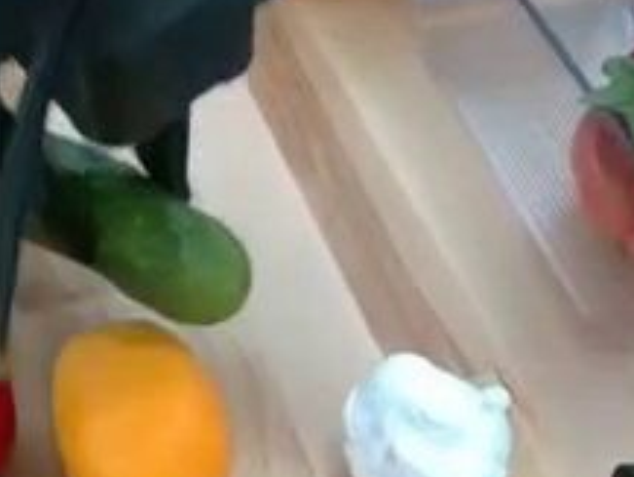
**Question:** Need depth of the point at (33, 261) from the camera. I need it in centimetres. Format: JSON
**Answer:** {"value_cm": 39.2}

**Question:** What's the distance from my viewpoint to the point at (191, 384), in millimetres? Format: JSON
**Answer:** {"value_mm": 301}

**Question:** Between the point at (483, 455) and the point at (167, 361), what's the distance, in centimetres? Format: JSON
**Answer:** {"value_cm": 10.4}

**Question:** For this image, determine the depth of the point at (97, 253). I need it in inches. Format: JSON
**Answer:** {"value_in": 12.2}

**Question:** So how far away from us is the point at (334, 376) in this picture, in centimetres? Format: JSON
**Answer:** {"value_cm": 36.6}

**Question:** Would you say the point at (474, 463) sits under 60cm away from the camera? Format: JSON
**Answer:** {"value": true}

